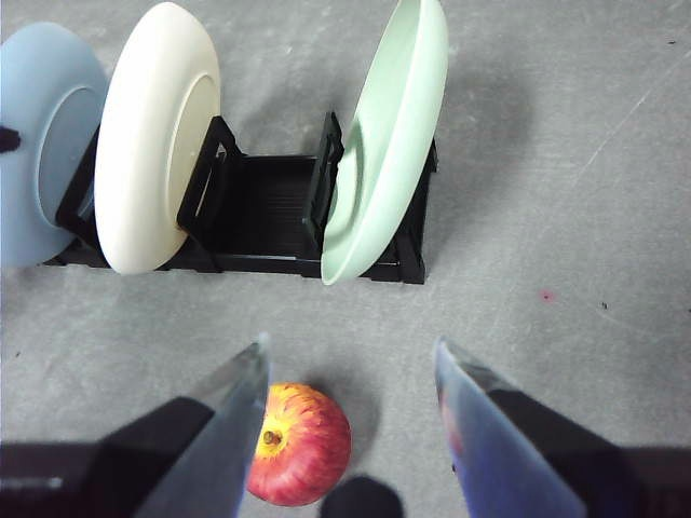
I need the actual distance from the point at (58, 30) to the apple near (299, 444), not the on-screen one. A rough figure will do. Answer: 34cm
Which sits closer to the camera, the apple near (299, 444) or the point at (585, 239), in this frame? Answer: the apple near (299, 444)
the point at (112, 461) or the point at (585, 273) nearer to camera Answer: the point at (112, 461)
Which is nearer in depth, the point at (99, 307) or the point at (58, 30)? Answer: the point at (58, 30)
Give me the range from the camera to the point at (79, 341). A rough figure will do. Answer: 42cm
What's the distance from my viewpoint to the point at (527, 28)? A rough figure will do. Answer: 46cm
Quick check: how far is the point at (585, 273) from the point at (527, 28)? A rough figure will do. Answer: 26cm
